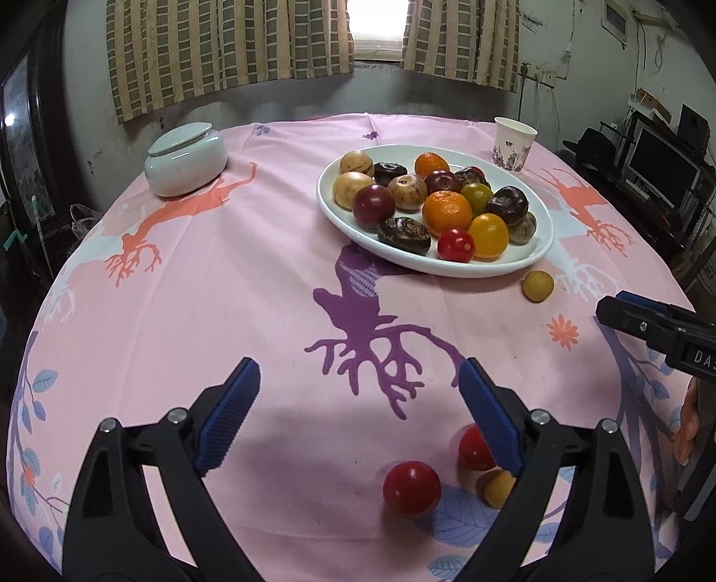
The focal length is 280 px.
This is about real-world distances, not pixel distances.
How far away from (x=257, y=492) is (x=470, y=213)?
261mm

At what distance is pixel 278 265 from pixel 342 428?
141 mm

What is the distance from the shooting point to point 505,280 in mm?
219

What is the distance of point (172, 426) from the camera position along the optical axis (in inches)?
2.40

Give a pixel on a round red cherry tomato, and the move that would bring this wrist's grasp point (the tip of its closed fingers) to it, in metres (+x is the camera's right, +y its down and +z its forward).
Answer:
[411,487], offset (0.025, 0.060, -0.030)

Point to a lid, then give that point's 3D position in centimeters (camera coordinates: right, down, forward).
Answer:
(180, 139), at (-24.7, -20.1, 28.4)

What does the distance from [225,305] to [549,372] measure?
9.96 inches

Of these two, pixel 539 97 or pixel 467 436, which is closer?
pixel 467 436

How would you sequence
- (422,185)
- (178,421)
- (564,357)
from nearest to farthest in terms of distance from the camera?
(178,421)
(564,357)
(422,185)

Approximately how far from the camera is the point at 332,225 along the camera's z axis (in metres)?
0.27

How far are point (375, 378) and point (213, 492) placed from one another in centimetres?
12.6

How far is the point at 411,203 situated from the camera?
0.26m

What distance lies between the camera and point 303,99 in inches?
32.39

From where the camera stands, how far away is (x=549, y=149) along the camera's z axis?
99.9 cm

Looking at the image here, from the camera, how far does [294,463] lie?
12.7cm

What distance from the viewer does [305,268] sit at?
0.22 meters

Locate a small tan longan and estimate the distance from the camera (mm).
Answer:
[496,487], 100 mm

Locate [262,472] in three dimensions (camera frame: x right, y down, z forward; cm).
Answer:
(-5.4, 10.6, 12.1)

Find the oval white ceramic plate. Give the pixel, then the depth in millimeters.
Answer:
[533, 258], 186 millimeters

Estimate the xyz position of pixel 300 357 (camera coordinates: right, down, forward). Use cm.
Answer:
(-3.7, 4.8, 17.3)

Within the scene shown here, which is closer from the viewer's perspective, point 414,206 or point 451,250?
point 451,250
